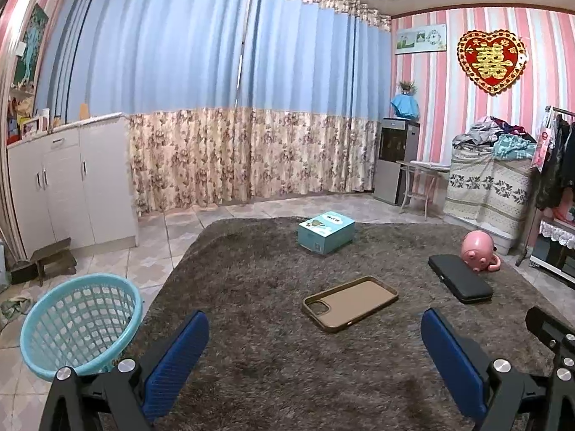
Q1. Suppose the left side of the image were blacked out. Would the pink pig-shaped mug be hidden? Format: JSON
A1. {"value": "no"}

Q2. If they were matching objects, which would take up more pixels in this wrist-camera shot, the covered chest or the pink pig-shaped mug? Format: JSON
A2. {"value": "the pink pig-shaped mug"}

Q3. If the photo were rotated 180 degrees, which side would the covered chest end up on, left or right? Format: JSON
A3. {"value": "left"}

